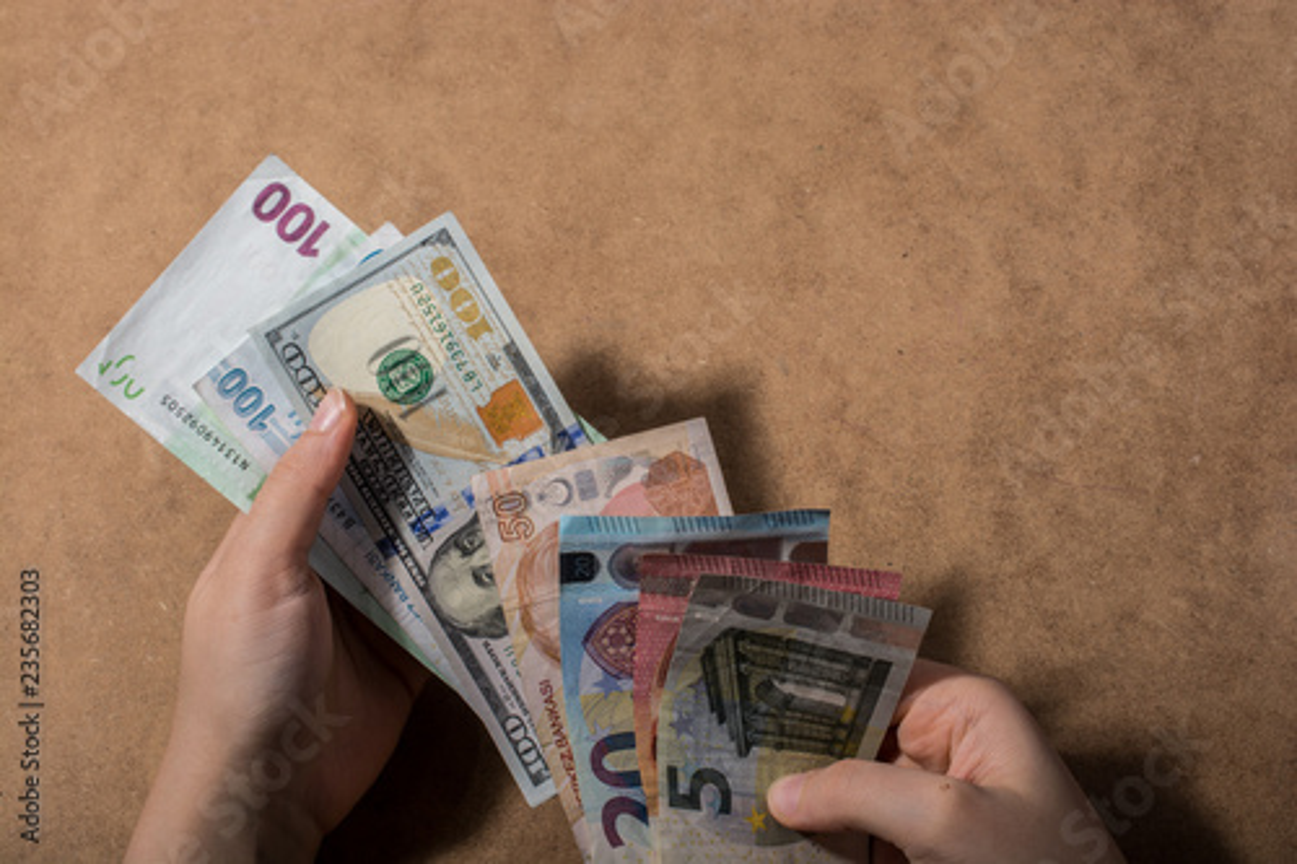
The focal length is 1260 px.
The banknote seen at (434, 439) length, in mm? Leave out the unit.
160

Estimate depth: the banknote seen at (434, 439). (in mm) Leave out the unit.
353

